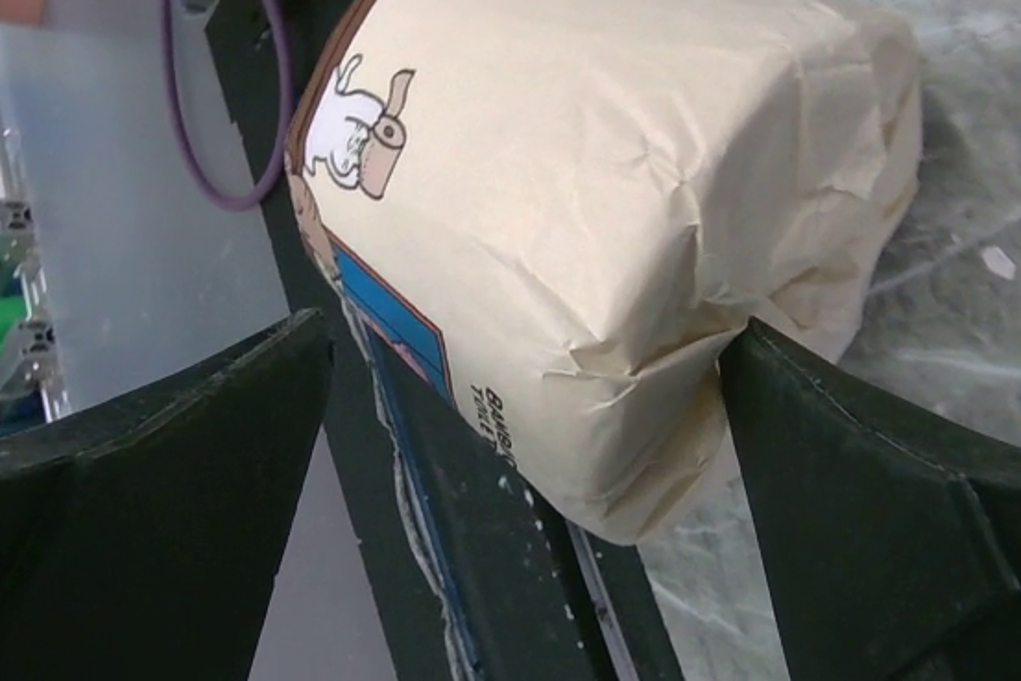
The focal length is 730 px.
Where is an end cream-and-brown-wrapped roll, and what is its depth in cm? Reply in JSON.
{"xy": [580, 150], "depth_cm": 11.7}
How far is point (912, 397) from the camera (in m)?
0.18
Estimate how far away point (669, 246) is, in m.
0.11
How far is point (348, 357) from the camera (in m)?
0.34
